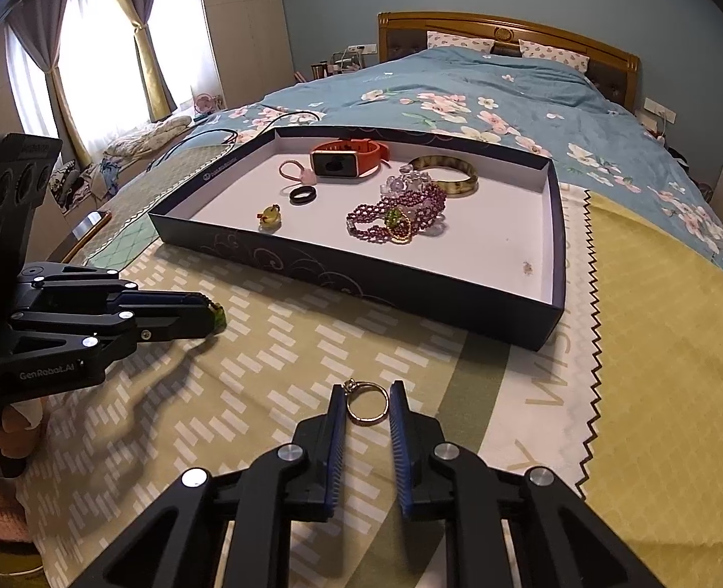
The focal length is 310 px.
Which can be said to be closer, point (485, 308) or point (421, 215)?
point (485, 308)

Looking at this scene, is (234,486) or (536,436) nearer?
(234,486)

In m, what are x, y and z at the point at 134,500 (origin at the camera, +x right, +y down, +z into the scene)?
(-0.111, 0.096, 0.095)

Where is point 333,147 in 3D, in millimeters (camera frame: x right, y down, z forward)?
(-29, -151, 296)

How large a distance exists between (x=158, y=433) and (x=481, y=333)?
0.169m

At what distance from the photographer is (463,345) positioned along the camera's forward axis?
0.466 feet

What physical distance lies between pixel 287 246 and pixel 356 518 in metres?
0.133

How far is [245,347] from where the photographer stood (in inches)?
6.01

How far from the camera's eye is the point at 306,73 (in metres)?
2.346

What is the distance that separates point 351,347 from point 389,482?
6.6 cm

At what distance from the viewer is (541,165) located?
0.226 meters

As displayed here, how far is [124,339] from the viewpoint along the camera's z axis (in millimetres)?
110

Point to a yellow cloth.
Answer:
(669, 347)

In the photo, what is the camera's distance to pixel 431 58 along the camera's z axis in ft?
4.669

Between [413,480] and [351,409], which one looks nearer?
[413,480]

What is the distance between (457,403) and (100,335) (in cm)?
16.0

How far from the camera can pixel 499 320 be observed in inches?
5.20

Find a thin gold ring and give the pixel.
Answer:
(366, 403)

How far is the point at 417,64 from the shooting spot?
1339 millimetres
